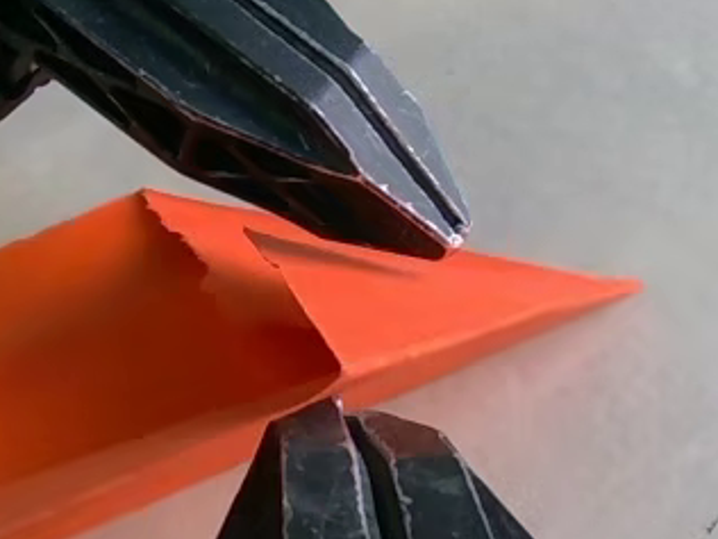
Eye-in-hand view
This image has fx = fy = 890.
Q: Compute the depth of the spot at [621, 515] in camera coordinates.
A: 14.4 centimetres or so.
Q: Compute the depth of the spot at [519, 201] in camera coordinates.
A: 19.6 centimetres or so.
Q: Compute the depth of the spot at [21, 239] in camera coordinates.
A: 18.4 centimetres or so.
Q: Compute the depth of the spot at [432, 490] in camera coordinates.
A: 7.5 centimetres or so.
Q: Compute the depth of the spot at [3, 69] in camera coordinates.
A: 13.7 centimetres or so.
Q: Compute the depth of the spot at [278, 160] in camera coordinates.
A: 12.1 centimetres or so.
